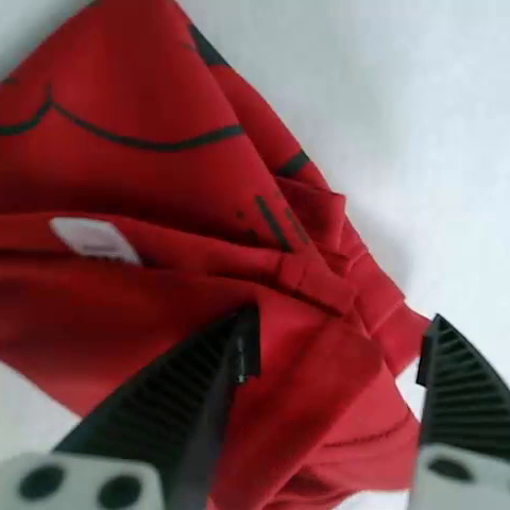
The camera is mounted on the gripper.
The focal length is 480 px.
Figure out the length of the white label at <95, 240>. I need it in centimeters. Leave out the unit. 2.1
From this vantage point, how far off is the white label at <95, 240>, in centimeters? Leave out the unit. 13.2
